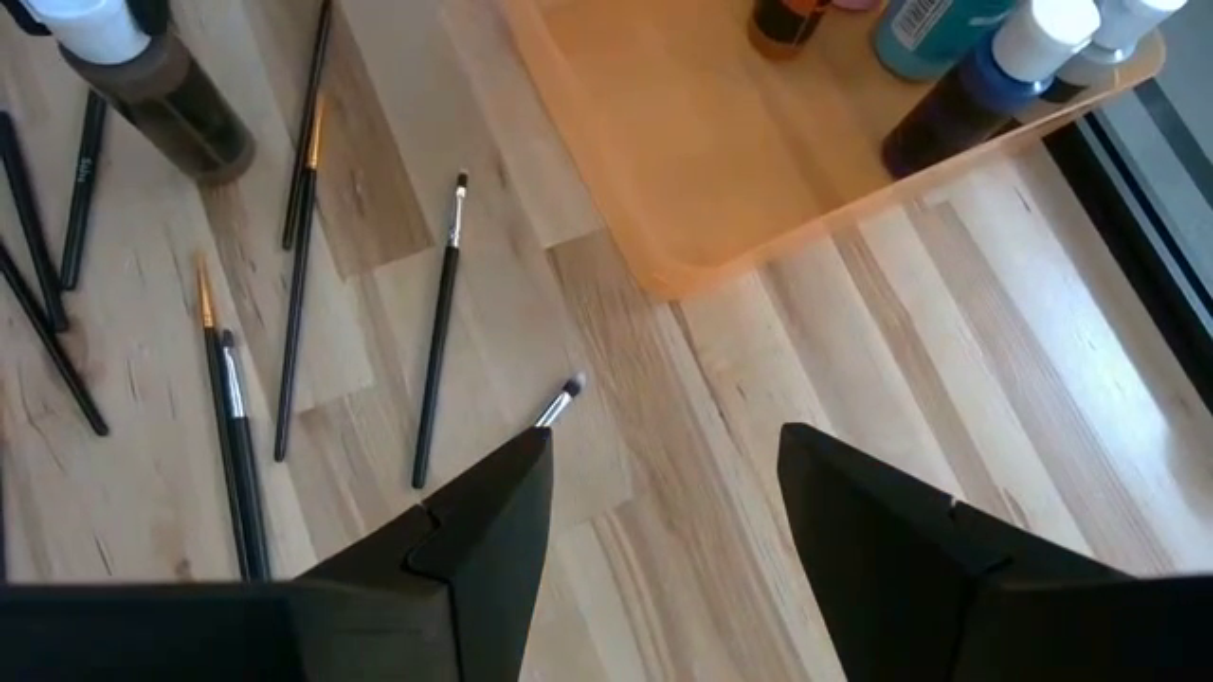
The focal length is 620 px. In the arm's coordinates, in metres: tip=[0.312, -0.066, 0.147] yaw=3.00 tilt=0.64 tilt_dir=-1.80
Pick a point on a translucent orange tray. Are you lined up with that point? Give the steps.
Translucent orange tray: pixel (702, 154)
Spot straight below the gripper: (619, 488)
Error right in the image ≈ 0.041 m
Error up in the image ≈ 0.160 m
Image right, in the arm's axes = (cos(yaw), sin(yaw)) = (cos(3.00), sin(3.00)) = (-0.990, 0.141)
Image up, in the arm's axes = (-sin(yaw), cos(yaw)) = (-0.141, -0.990)
Move = error right · image right + error up · image up = 0.041 · (-0.990, 0.141) + 0.160 · (-0.141, -0.990) = (-0.063, -0.153) m
Target = tip + move = (0.312, -0.066) + (-0.063, -0.153) = (0.249, -0.219) m
Length of the move = √((-0.063)² + (-0.153)²) = 0.165 m
Lined up (within 0.02 m)? 0.165 ≥ 0.02, so no
